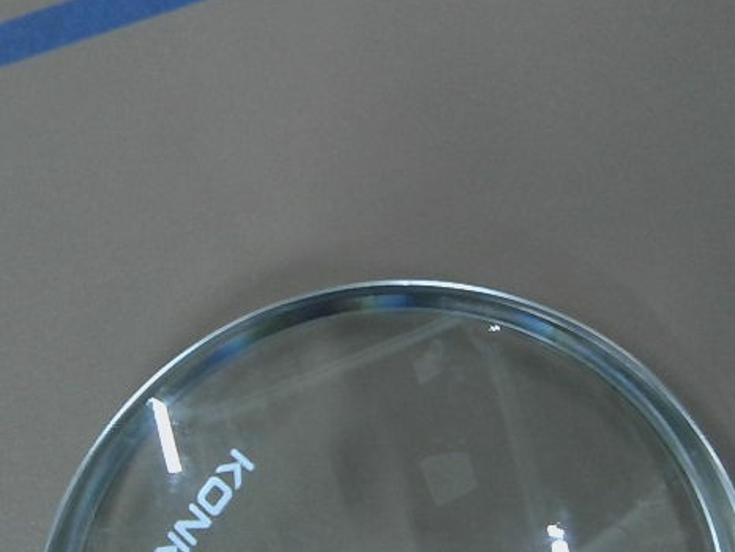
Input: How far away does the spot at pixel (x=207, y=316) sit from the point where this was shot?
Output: Close to 185 millimeters.
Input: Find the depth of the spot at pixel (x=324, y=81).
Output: 182 millimeters from the camera.
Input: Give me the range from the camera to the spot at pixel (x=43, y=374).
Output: 186 millimeters.
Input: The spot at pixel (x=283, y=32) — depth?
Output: That's 181 millimeters.
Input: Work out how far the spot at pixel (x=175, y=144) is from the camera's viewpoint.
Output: Approximately 183 millimeters.
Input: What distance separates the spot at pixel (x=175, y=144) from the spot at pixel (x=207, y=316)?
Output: Roughly 44 millimeters.
